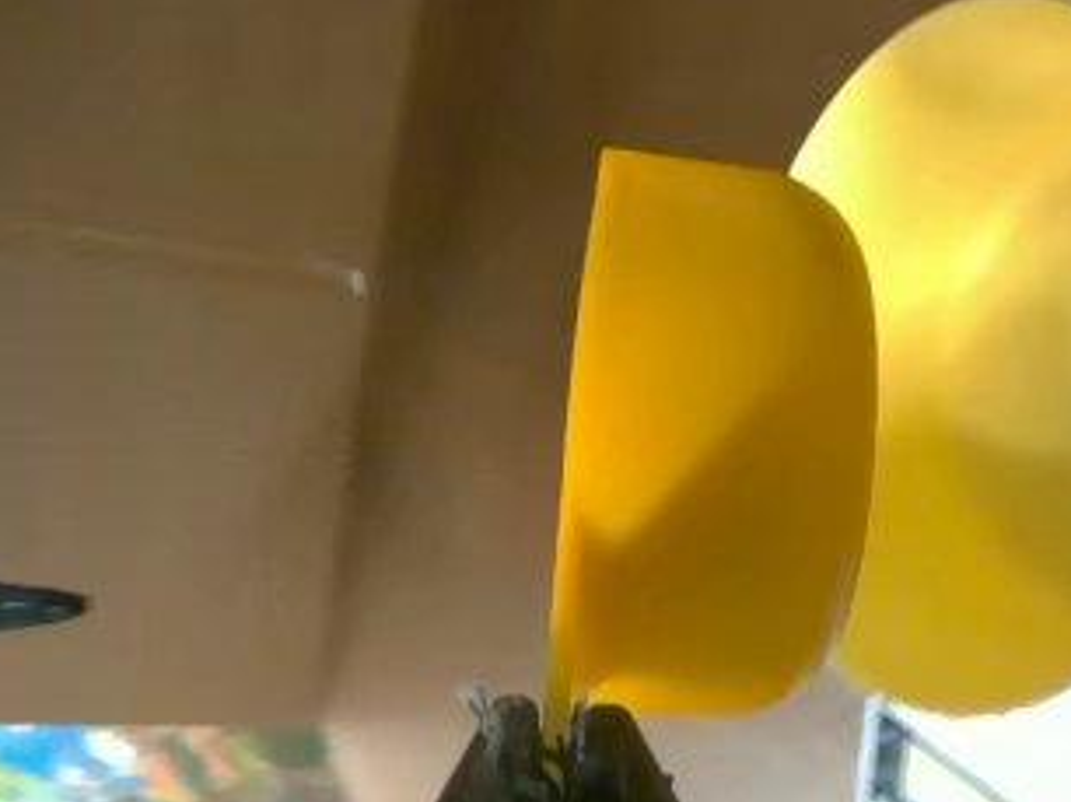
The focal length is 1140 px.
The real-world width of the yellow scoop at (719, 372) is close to 30 mm.
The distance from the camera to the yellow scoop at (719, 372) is 110 mm.
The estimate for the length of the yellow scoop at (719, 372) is 56 mm.
